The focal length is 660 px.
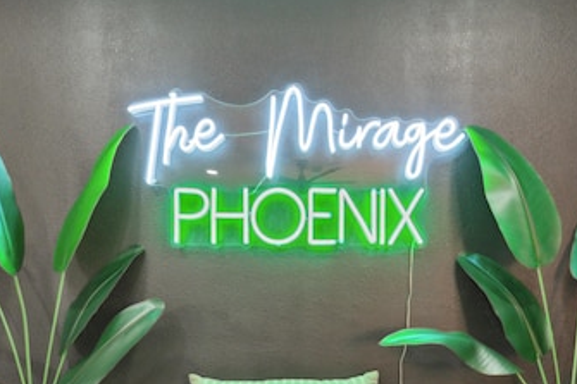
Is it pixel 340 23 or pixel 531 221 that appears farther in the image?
pixel 340 23

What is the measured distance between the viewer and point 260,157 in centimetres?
279

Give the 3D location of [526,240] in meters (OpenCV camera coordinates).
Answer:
(0.87, 0.18, 2.39)

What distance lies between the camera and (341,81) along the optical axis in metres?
2.84

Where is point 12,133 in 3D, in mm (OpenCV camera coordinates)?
(-1161, -242, 2818)

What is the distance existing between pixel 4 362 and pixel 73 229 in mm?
739

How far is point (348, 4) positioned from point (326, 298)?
49.3 inches

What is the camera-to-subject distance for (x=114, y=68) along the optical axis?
285 centimetres

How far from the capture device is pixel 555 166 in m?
2.78

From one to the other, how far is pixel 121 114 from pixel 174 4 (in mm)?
522

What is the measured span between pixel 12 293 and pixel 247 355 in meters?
1.01

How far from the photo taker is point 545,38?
2846 mm

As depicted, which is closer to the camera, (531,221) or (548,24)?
(531,221)

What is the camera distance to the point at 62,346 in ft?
8.11

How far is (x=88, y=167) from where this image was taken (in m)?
2.80

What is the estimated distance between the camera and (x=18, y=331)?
8.92 ft

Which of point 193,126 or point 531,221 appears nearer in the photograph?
point 531,221

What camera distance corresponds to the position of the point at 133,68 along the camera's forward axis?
112 inches

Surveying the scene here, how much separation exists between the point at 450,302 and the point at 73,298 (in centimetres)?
158

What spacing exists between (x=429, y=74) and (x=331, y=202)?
689 mm

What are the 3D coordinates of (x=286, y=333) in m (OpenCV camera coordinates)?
(-0.01, 0.59, 2.71)
